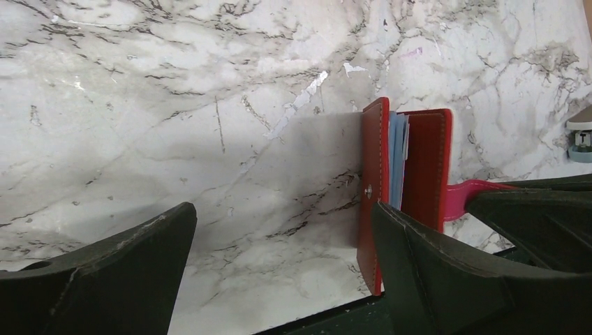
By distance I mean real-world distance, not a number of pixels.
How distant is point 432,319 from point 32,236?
0.567 ft

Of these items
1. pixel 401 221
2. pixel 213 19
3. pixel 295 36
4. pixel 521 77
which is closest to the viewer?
pixel 401 221

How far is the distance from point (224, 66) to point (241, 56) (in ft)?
0.040

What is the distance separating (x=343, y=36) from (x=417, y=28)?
0.228ft

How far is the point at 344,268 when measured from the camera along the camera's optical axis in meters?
0.228

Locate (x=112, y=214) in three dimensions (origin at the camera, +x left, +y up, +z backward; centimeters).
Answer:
(9.6, -2.2, -15.4)

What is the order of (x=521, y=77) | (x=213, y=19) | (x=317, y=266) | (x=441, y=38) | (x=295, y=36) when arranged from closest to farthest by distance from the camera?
(x=213, y=19), (x=295, y=36), (x=317, y=266), (x=441, y=38), (x=521, y=77)

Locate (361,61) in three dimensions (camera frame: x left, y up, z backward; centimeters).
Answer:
(-4.4, 7.7, -21.1)

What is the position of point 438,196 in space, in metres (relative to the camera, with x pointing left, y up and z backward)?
(-0.077, -0.014, -0.166)

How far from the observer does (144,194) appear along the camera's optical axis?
6.29 inches

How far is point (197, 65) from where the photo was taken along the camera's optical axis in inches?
6.43

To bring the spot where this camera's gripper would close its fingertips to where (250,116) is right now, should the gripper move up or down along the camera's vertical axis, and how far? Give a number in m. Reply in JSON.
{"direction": "up", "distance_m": 0.051}

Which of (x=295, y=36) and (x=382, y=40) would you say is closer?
(x=295, y=36)

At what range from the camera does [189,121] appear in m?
0.165

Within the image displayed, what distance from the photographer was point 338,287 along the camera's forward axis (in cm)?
22.8

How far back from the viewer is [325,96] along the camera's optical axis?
202mm

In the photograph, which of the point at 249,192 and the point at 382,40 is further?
the point at 382,40

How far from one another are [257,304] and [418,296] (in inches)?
5.21

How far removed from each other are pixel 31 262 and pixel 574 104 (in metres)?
0.514

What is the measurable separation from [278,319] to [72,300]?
0.163m

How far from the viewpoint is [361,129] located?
0.218 metres

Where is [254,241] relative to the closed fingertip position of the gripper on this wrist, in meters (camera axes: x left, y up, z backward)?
(0.021, -0.026, -0.043)

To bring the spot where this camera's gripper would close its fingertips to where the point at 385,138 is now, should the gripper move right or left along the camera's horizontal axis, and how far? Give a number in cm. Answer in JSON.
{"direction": "right", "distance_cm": 5.5}

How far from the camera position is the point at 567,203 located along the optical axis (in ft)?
0.465

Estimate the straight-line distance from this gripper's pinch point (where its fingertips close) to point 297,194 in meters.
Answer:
0.053

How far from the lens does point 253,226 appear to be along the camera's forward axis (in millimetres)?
190

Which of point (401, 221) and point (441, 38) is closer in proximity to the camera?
point (401, 221)
